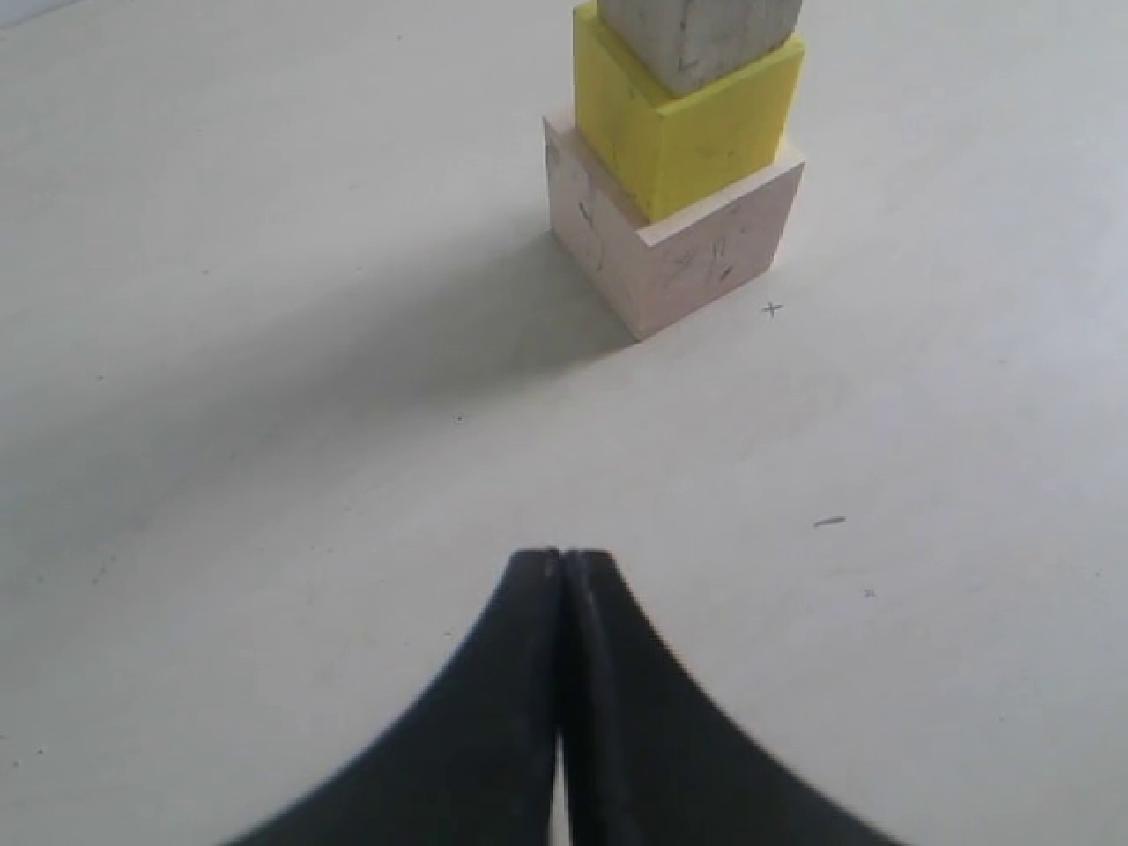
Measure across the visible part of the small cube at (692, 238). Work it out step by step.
Physical size ≈ 10.7 cm
Endpoints: (553, 219), (776, 250)
Apparent size = sqrt((776 - 553)^2 + (250 - 219)^2) = 225 px
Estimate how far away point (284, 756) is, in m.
0.333
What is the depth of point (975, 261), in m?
0.422
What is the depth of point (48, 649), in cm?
35.4
